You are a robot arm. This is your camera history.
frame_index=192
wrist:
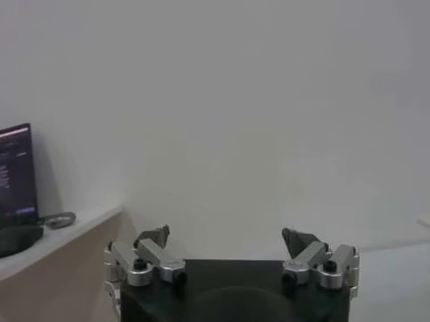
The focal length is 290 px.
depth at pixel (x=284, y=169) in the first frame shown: 25.4 inches
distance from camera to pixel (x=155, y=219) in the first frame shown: 28.5 inches
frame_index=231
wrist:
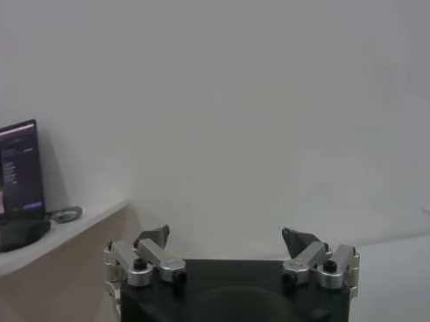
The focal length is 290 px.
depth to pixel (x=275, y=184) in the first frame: 25.8 inches
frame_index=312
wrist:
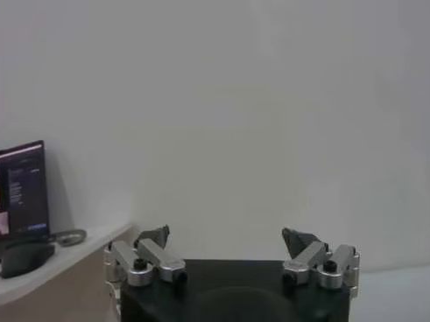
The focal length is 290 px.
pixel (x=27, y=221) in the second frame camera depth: 20.0 inches
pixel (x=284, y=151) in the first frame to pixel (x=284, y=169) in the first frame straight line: 1.7 inches
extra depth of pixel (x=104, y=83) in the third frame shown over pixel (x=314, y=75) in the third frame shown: 4.4 inches
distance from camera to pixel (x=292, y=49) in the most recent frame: 24.2 inches
